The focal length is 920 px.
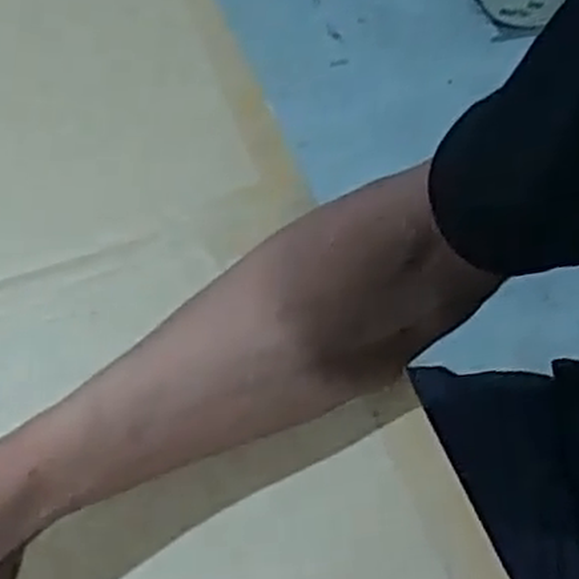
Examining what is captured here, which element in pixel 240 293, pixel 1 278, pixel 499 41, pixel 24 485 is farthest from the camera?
pixel 499 41

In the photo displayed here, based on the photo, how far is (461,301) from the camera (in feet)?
1.47

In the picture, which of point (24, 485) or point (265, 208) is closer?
point (24, 485)

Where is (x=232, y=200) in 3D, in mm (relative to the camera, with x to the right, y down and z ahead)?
(-34, -52, 540)

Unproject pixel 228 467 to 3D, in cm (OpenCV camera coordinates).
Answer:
(-2.9, 8.5, 43.6)

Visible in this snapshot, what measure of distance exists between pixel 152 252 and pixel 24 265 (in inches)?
2.91

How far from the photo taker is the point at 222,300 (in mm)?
416

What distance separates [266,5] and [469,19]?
35.9 cm

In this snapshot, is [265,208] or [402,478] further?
[265,208]

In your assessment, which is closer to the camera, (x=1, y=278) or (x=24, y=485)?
(x=24, y=485)

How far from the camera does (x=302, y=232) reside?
1.405ft

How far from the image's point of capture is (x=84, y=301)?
49.7 cm

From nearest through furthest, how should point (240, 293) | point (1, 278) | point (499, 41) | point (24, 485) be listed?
point (24, 485) < point (240, 293) < point (1, 278) < point (499, 41)

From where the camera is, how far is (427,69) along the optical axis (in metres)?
1.60

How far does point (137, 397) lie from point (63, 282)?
13.3 cm

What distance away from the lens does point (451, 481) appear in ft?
1.44

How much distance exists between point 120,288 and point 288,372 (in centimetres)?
13.5

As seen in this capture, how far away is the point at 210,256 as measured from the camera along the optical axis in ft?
1.70

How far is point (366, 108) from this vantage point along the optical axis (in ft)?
5.06

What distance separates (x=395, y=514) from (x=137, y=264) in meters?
0.20

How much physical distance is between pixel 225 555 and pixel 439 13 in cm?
142.1

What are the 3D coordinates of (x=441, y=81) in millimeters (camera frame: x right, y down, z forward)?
(253, -349, 1573)

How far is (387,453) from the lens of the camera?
446mm
